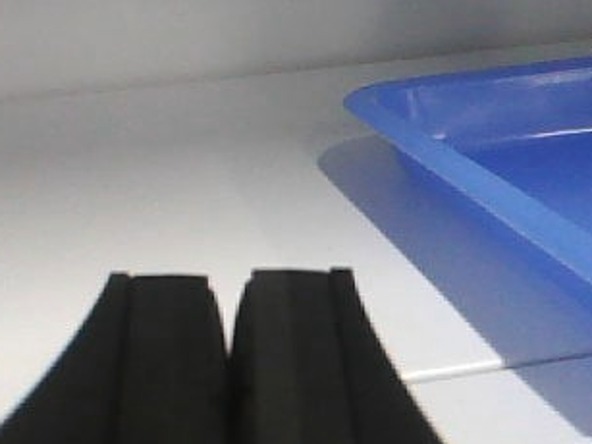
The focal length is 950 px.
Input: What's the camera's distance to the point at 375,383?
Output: 9.4 cm
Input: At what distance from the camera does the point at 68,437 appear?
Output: 8.2 cm
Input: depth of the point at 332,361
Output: 9.6 cm
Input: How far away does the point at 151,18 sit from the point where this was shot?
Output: 55.3 cm
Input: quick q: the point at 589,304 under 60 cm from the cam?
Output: Yes
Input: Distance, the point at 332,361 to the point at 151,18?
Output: 48.5 cm
